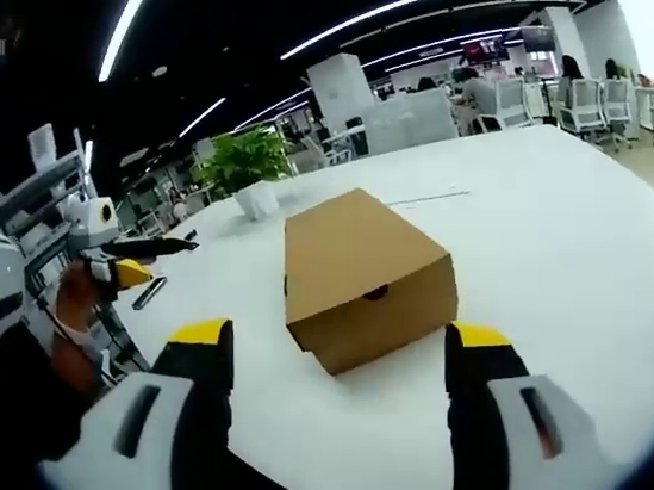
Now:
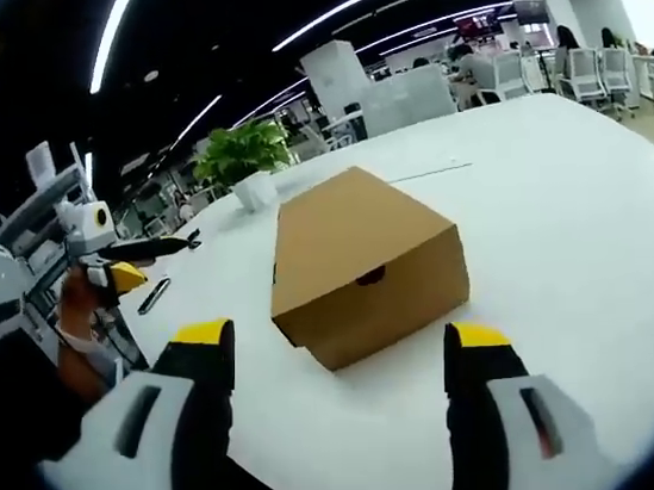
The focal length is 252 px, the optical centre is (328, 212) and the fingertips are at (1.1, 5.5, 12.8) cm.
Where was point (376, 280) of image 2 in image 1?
[379, 297]
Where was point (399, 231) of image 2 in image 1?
[400, 255]
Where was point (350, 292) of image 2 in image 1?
[356, 306]
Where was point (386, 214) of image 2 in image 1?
[390, 238]
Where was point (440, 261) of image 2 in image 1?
[435, 284]
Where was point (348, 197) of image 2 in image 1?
[352, 218]
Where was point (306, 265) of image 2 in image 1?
[316, 279]
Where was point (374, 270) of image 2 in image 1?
[378, 288]
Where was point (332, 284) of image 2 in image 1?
[340, 298]
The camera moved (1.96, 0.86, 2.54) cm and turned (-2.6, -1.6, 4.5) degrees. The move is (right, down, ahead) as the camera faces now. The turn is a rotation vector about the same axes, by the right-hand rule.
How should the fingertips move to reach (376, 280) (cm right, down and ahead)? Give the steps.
Same point in image 1: (379, 297)
Lens distortion: too large to triangulate
Depth by eye: about 17.6 cm
Right of the camera: about 3.5 cm
Down from the camera: about 5.0 cm
Offset = (right, down, depth) - fingertips = (3.5, 5.0, 17.6) - (1.1, 5.5, 12.8) = (2.4, -0.5, 4.8) cm
Would closing now pinch that exact spot? no
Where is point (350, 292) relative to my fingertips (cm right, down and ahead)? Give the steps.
Same point in image 1: (356, 306)
Lens distortion: too large to triangulate
Depth by eye: about 17.5 cm
Right of the camera: about 1.6 cm
Down from the camera: about 5.8 cm
Offset = (right, down, depth) - fingertips = (1.6, 5.8, 17.5) - (1.1, 5.5, 12.8) = (0.5, 0.3, 4.7) cm
Would closing now pinch that exact spot? no
